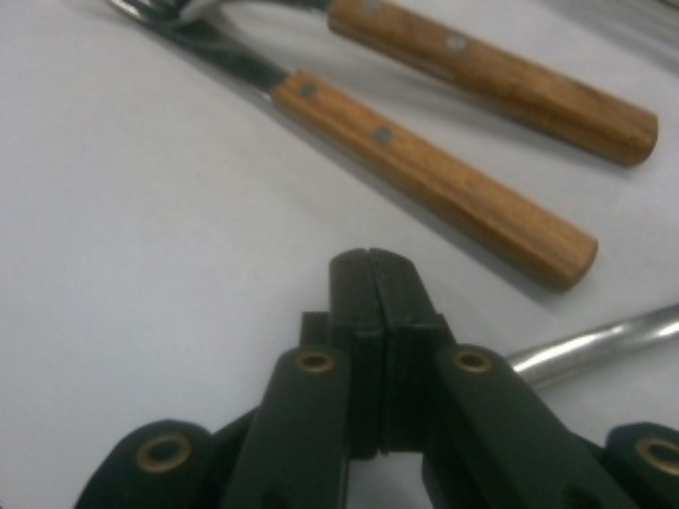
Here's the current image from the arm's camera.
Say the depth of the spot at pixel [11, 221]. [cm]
Depth: 12.6 centimeters.
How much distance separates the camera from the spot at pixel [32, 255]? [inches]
Around 4.8 inches.
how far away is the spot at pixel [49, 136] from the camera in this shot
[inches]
Around 5.5 inches.
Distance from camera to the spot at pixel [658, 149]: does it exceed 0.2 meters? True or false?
False
